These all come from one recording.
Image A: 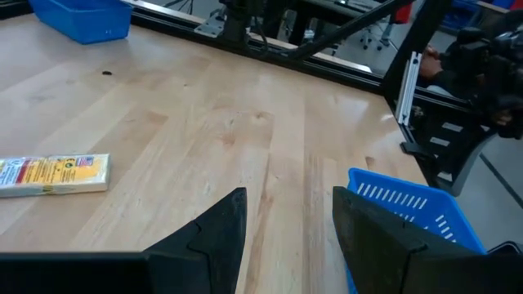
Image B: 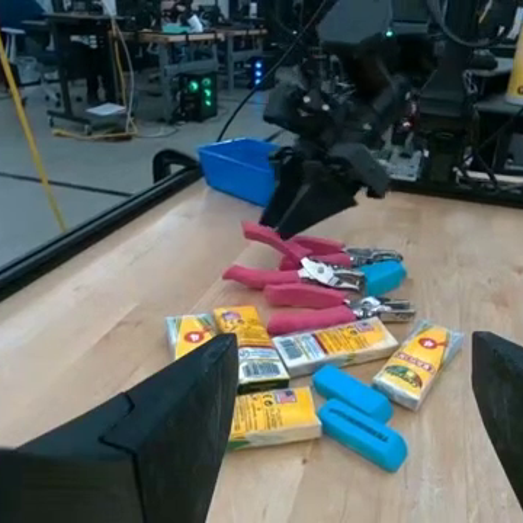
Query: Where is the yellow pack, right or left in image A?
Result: left
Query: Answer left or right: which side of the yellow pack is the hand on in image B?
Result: left
